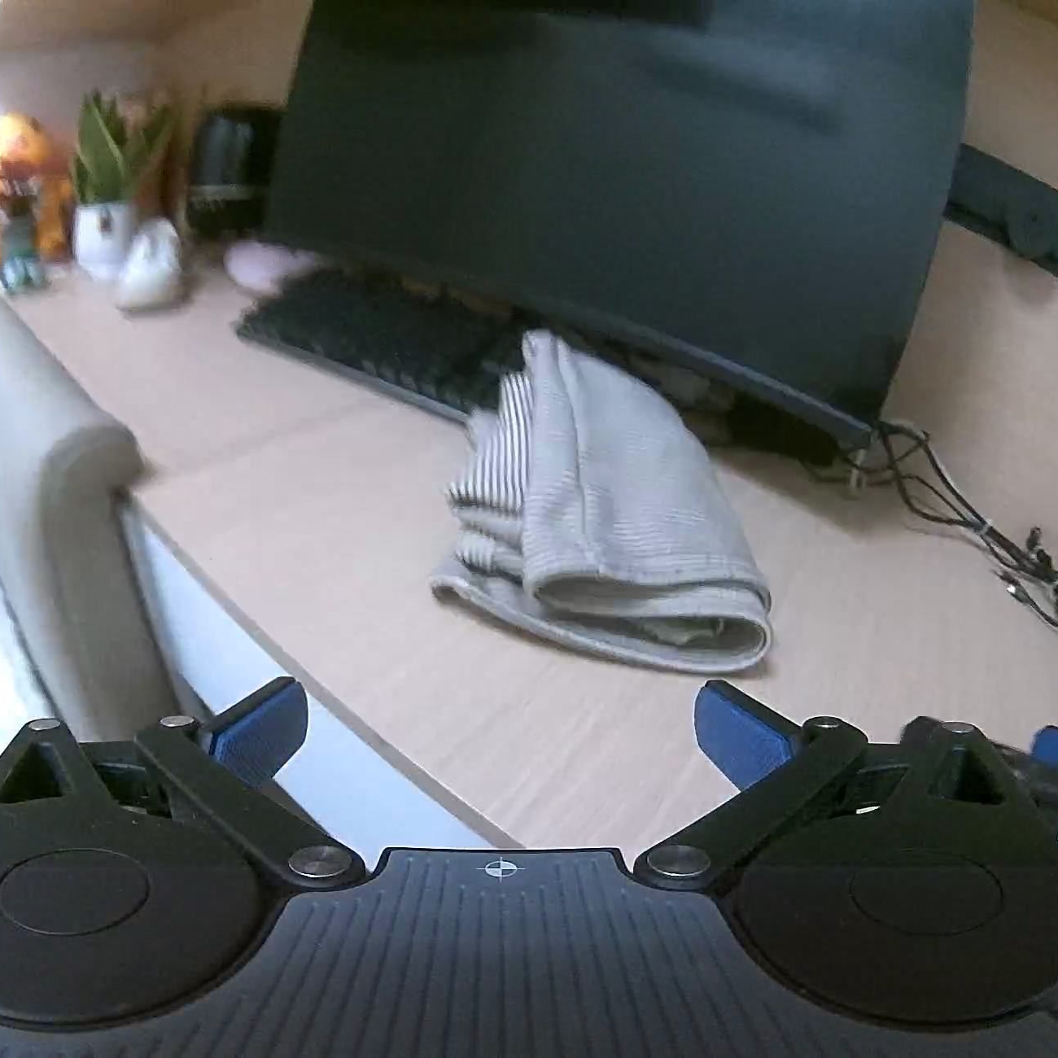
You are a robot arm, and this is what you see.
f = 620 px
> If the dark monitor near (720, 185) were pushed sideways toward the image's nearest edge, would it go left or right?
right
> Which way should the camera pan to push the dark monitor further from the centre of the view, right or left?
left
